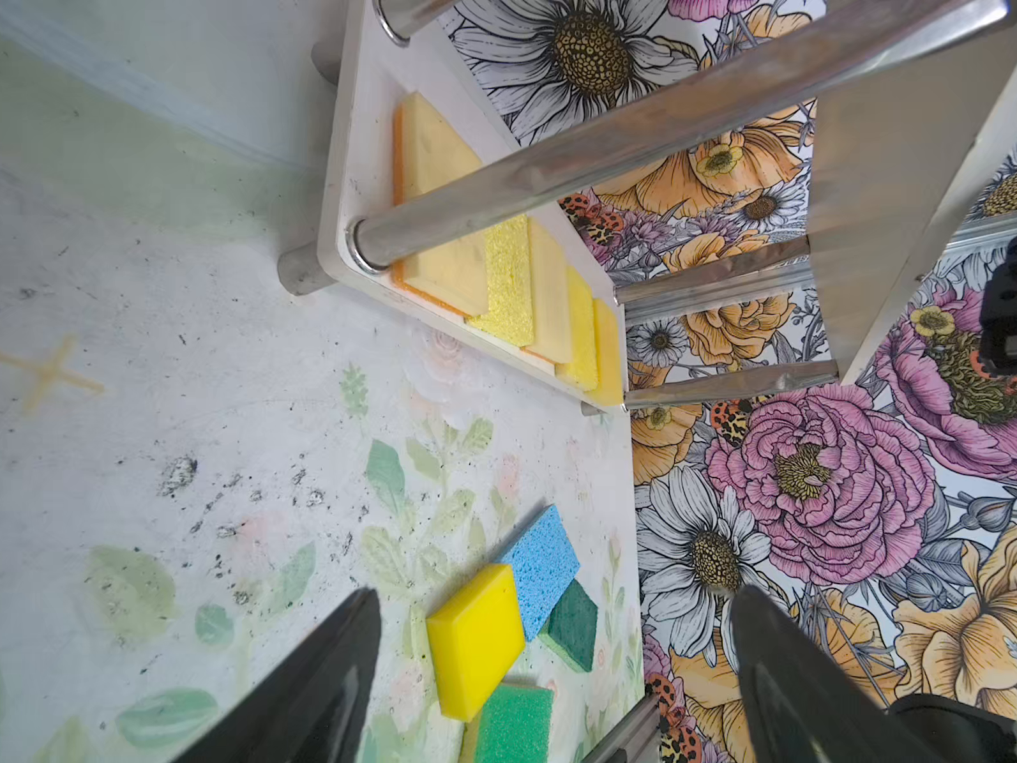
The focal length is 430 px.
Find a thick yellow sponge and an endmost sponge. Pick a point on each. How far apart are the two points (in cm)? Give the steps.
Thick yellow sponge: pixel (444, 272), depth ≈ 25.7 cm
Endmost sponge: pixel (567, 634), depth ≈ 47.5 cm
Difference across the image ≈ 33.6 cm
Depth difference = 47.5 − 25.7 = 21.8 cm
Total distance = √(difference across the image² + depth difference²) = √(33.6² + 21.8²) = 40.1 cm
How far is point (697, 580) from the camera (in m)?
0.818
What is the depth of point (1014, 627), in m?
0.623
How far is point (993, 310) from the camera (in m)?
0.223
